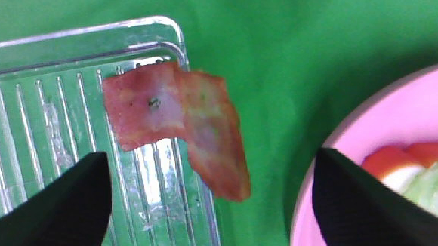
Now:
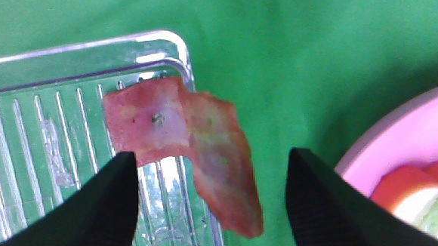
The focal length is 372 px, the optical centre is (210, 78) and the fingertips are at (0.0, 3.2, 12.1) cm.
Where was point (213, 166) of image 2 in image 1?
[205, 139]
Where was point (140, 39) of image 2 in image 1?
[138, 24]
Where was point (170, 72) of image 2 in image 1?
[166, 59]
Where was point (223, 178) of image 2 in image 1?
[214, 148]
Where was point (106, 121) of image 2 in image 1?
[105, 105]
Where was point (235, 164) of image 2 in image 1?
[226, 134]
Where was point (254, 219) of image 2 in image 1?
[242, 183]
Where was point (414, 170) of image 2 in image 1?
[396, 151]
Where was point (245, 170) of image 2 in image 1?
[235, 138]
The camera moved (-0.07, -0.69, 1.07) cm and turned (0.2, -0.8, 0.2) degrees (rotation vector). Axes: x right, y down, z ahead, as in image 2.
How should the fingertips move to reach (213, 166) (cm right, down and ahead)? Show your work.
Same point in image 1: (205, 139)
Lens distortion: small
Corrected for the turn = (205, 139) rotated by (-0.2, 0.8, -0.2) degrees = (210, 140)
Parallax in y = 140 - 166 = -26 px
Pixels from centre = 140 - 78 = 62 px
Depth = (focal length · move down - pixels from centre · move ahead) / parallax = (372 · (-0.69) - 62 · 1.07) / (-26) = (-256.68 - 66.34) / (-26) = -323.02 / (-26) = 12.4 cm
Right of the camera = (x - centre x) · depth / focal length = (213 - 210) · 12.4 / 372 = 0.1 cm
Down from the camera = (y - centre y) · depth / focal length = (166 - 78) · 12.4 / 372 = 2.9 cm
From the fingertips = (right, down, depth) - fingertips = (0.1, 2.9, 12.4) - (0.0, 3.2, 12.1) = (0.1, -0.3, 0.3) cm
Between the fingers? yes
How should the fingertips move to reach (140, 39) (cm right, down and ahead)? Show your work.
Same point in image 1: (138, 24)
Lens distortion: small
Corrected for the turn = (138, 24) rotated by (-0.2, 0.8, -0.2) degrees = (143, 26)
Parallax in y = 26 - 39 = -13 px
Pixels from centre = 26 - 78 = -52 px
Depth = (focal length · move down - pixels from centre · move ahead) / parallax = (372 · (-0.69) - (-52) · 1.07) / (-13) = (-256.68 - (-55.64)) / (-13) = -201.04 / (-13) = 15.5 cm
Right of the camera = (x - centre x) · depth / focal length = (140 - 210) · 15.5 / 372 = -2.9 cm
Down from the camera = (y - centre y) · depth / focal length = (39 - 78) · 15.5 / 372 = -1.6 cm
From the fingertips = (right, down, depth) - fingertips = (-2.9, -1.6, 15.5) - (0.0, 3.2, 12.1) = (-2.9, -4.8, 3.4) cm
Between the fingers? no
